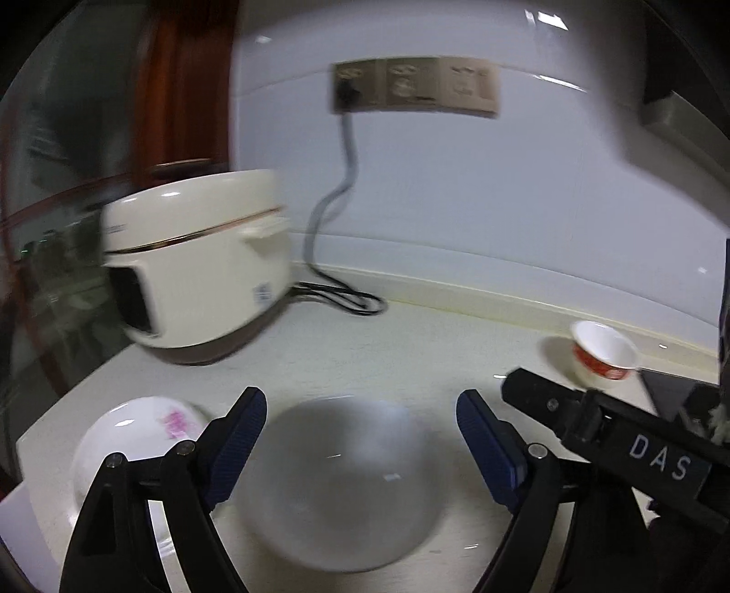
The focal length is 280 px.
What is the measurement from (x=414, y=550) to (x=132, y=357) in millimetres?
409

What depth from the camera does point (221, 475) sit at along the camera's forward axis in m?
0.073

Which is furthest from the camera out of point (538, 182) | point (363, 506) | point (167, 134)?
point (167, 134)

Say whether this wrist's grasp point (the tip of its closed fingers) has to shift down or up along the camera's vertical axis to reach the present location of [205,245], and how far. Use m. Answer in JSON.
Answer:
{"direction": "up", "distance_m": 0.103}

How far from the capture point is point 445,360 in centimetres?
33.3

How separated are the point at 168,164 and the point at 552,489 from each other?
0.409 m

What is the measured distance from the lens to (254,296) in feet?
1.060

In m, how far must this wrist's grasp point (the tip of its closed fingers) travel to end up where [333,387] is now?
0.168

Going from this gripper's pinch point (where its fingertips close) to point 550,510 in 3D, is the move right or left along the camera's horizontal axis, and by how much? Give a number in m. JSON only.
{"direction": "right", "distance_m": 0.048}

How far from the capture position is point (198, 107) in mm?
386

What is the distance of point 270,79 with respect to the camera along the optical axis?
14.47 inches

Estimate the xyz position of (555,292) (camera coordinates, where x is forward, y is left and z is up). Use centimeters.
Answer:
(35.9, -30.2, 3.3)

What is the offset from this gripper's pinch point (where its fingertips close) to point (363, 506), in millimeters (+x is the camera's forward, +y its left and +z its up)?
(42, -3, -106)

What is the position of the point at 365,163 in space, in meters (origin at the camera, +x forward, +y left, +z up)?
(0.389, -0.009, 0.229)

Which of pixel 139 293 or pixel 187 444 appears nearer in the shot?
pixel 187 444

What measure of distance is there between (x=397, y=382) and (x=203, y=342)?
224 millimetres

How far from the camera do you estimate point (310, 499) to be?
0.174 m

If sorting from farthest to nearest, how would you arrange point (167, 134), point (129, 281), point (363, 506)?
point (167, 134) → point (129, 281) → point (363, 506)

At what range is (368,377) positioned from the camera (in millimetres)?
307

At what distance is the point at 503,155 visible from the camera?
0.308 metres

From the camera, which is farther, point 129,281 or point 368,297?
point 368,297

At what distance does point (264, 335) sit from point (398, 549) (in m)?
0.308

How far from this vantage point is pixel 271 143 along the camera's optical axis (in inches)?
16.80

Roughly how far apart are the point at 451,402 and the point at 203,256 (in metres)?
0.294

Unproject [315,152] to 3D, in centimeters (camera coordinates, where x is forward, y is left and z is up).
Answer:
(40.7, 7.1, 26.6)

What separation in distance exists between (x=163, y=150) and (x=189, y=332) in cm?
41.7
